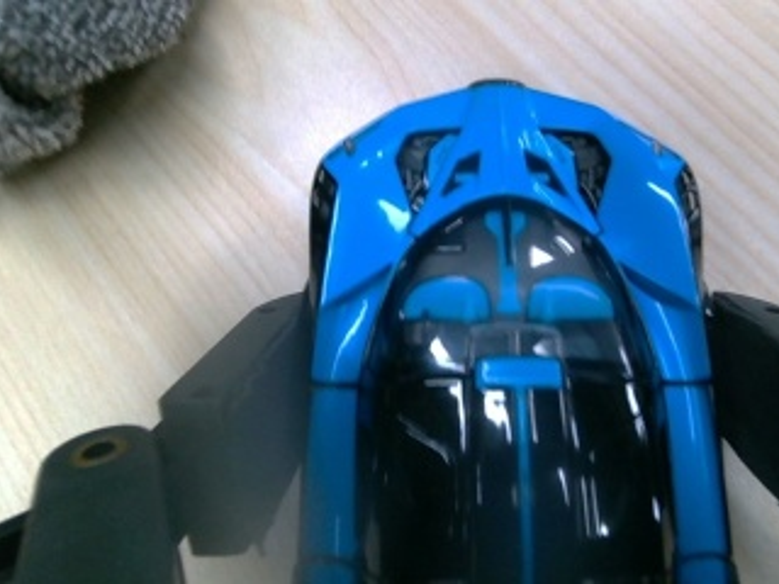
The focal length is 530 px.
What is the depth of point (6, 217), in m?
0.12
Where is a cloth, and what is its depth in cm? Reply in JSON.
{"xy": [35, 47], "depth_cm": 9.6}
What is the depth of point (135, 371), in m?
0.11
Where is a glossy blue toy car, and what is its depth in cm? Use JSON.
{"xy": [514, 461], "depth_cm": 6.7}
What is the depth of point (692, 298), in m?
0.08
